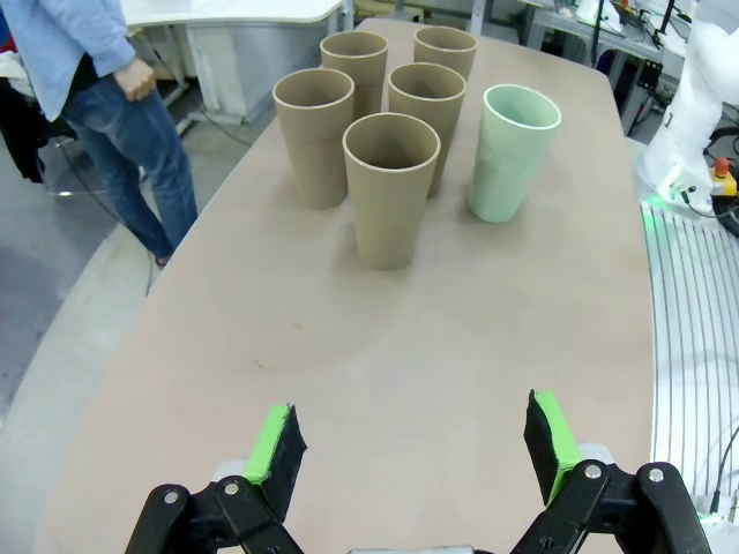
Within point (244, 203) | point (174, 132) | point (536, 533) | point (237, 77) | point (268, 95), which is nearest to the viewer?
point (536, 533)

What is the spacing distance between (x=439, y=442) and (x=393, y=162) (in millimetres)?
290

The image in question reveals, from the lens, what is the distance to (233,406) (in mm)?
388

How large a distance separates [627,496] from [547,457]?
2.8 cm

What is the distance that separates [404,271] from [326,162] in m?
0.156

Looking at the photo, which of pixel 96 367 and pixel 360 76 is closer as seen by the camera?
pixel 360 76

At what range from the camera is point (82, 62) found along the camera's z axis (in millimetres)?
754

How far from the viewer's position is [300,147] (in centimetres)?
44.6

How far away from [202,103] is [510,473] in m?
2.637

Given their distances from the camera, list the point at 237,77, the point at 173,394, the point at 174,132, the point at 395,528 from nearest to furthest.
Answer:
the point at 395,528 → the point at 173,394 → the point at 174,132 → the point at 237,77

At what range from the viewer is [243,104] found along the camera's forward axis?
2.126m

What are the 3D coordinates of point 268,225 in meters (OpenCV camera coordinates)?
(-0.129, -0.075, 0.518)

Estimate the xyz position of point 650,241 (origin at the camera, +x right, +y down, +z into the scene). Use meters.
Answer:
(0.558, -0.085, 0.701)

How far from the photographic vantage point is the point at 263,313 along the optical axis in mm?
448

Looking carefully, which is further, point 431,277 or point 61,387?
point 61,387

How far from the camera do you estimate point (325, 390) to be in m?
0.400

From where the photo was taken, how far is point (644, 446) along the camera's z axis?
1.175 feet

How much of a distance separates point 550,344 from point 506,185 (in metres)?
0.190

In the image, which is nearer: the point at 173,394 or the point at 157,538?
the point at 157,538

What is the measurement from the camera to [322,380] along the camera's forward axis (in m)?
0.407

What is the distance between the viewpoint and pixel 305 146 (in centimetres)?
44.1

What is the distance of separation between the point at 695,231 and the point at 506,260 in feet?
1.997

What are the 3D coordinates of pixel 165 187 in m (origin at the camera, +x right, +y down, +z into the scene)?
(-0.648, -0.308, 1.198)
